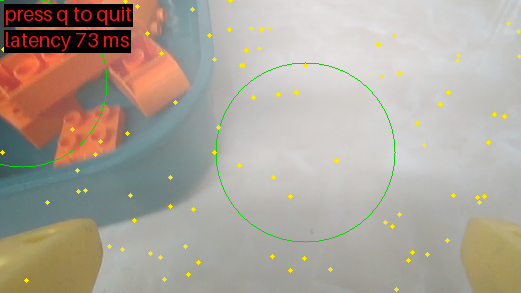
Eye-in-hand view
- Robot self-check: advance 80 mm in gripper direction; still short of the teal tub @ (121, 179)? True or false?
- False.
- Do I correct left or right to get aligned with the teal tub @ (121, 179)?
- Left.
